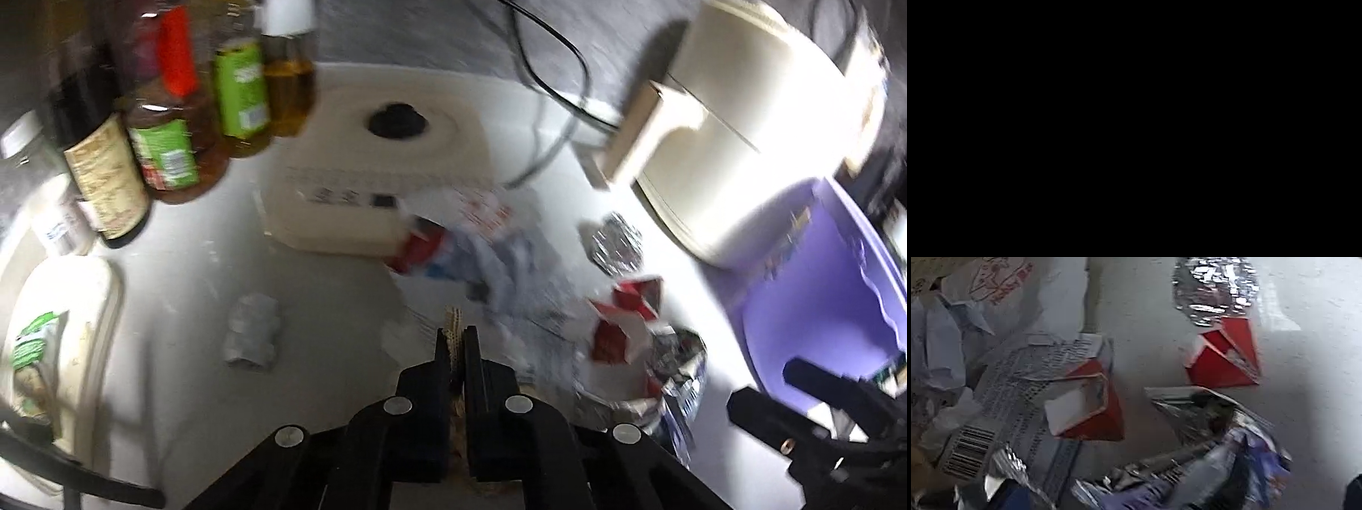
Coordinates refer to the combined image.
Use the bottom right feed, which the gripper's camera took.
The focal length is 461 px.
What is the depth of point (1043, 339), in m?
0.234
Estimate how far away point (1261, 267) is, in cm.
29.1
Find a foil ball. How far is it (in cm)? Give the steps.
Pixel: (1214, 285)
Edge pixels: (1173, 291), (1253, 268)
Apparent size = √((1253 - 1173)² + (291 - 268)²) = 83 px
Actual size ≈ 4.8 cm
Depth = focal length × actual size / apparent size = 461 × 4.8 / 83 = 26.7 cm
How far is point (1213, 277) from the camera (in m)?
0.246
